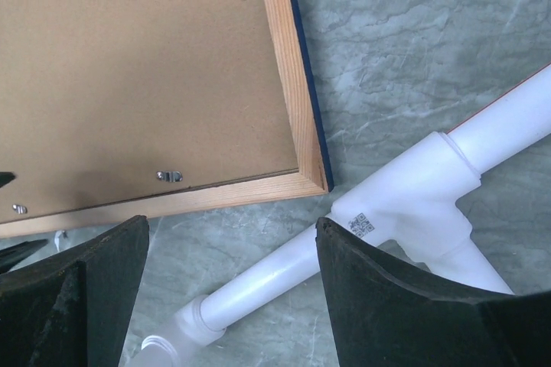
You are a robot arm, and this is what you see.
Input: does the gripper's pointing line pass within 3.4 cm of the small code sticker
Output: No.
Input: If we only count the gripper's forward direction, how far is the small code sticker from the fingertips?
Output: 1.2 cm.
